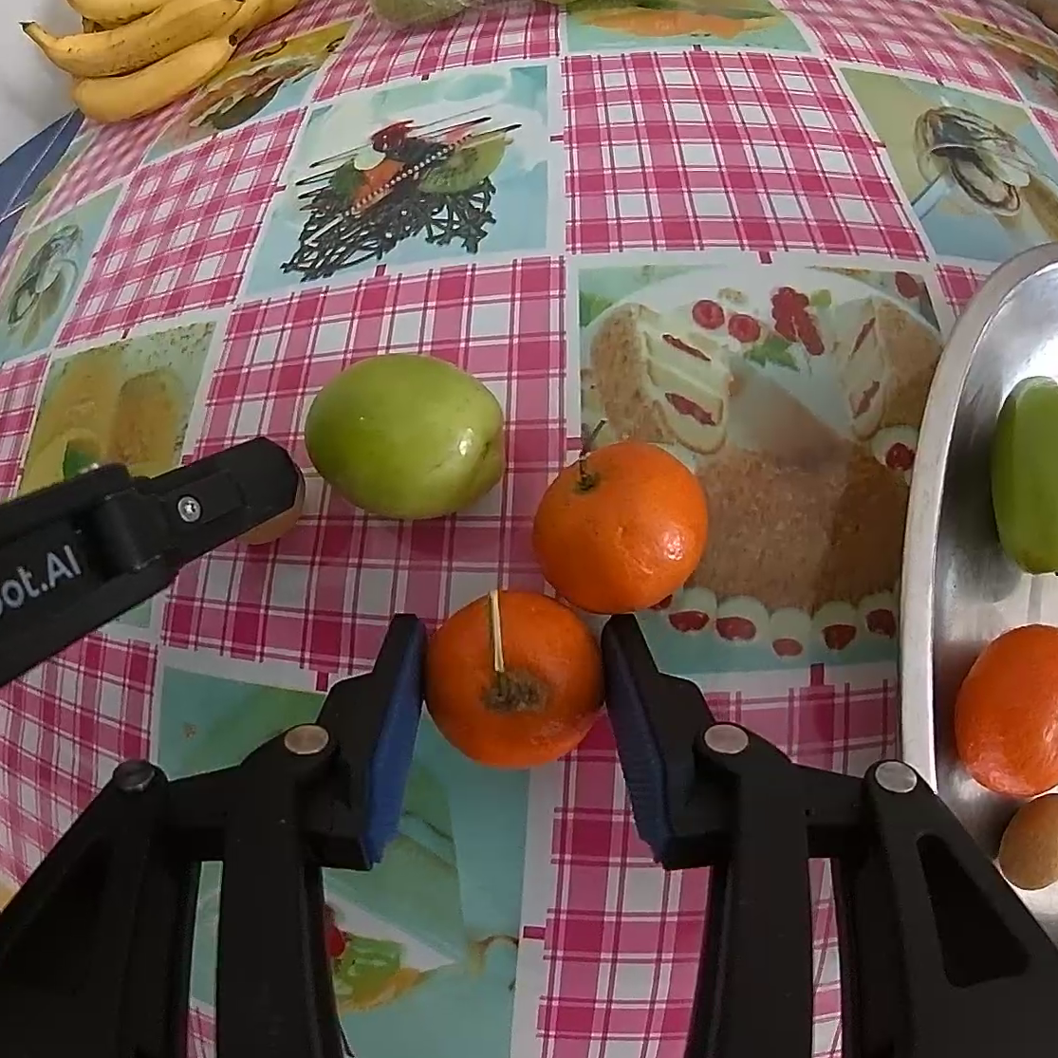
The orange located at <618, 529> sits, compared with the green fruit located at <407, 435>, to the right in the photo.
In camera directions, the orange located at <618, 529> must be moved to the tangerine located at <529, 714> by 0.017 meters left, 0.033 meters down and 0.006 meters back.
